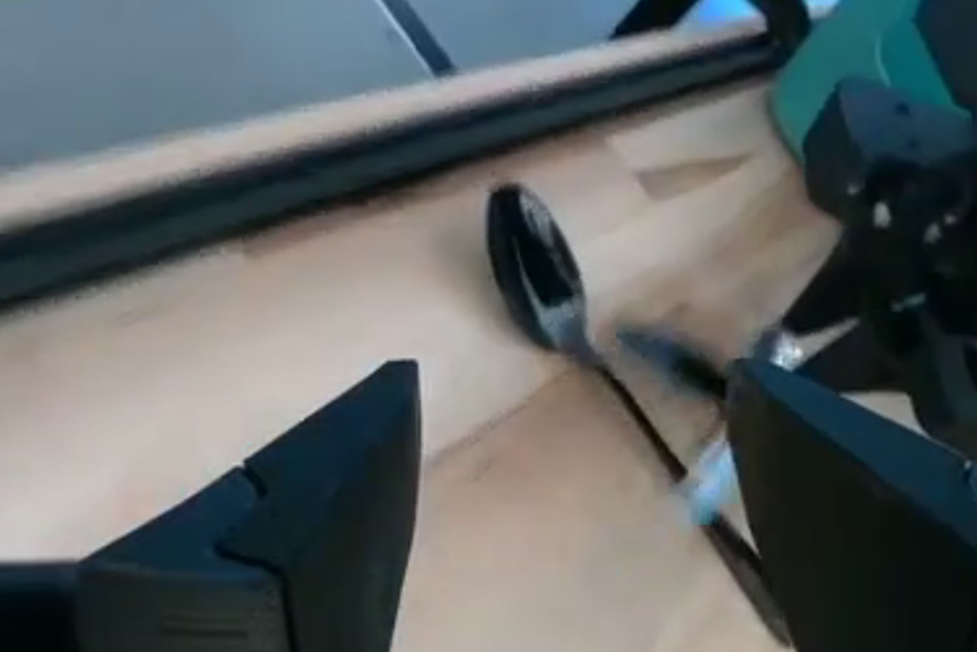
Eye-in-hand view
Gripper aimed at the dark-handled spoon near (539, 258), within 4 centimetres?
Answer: Nope.
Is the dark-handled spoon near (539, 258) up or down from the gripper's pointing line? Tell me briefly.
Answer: It's down in the gripper's frame.
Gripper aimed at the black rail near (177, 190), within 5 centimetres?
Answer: Nope.
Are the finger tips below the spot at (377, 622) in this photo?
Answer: Nope.
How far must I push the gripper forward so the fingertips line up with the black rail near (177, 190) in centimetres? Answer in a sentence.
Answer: The forward distance from the fingertips along the approach axis to the black rail near (177, 190) is 16.4 centimetres.
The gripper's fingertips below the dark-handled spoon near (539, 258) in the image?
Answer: Yep.
